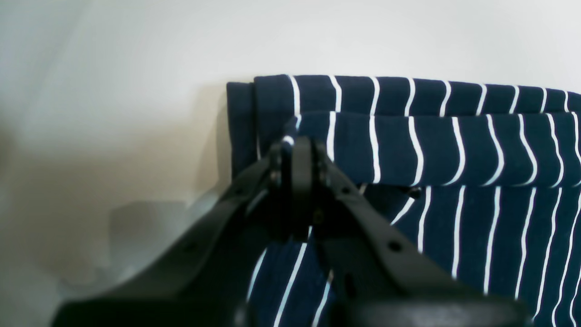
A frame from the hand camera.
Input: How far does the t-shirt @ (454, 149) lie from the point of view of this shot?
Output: 15 centimeters
